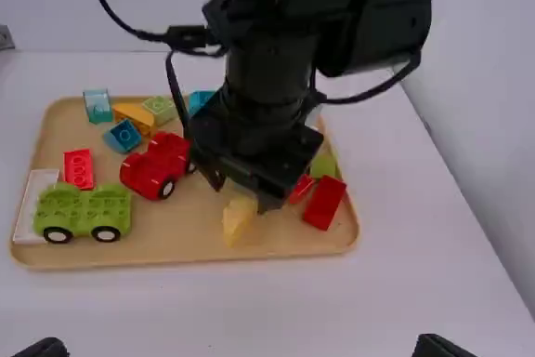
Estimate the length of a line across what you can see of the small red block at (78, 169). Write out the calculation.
Real span ≈ 3.5 cm
Edges: (63, 171), (93, 168)
Span in the image = √((93 - 63)² + (171 - 168)²) = 30 px
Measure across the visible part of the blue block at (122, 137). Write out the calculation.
Real span ≈ 4.0 cm
Edges: (110, 147), (135, 128)
Span in the image = √((135 - 110)² + (147 - 128)²) = 31 px
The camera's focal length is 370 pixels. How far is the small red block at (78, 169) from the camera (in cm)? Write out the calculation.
Depth = focal length × real span / span in the image = 370 × 3.5 / 30 = 43.2 cm
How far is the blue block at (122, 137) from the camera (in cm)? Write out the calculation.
Depth = focal length × real span / span in the image = 370 × 4.0 / 31 = 47.7 cm
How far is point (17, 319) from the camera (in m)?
0.341
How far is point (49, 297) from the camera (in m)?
0.355
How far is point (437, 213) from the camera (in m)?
0.459
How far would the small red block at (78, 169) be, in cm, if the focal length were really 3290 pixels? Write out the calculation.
Depth = focal length × real span / span in the image = 3290 × 3.5 / 30 = 383.8 cm
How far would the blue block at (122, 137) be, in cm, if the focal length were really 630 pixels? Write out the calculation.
Depth = focal length × real span / span in the image = 630 × 4.0 / 31 = 81.3 cm
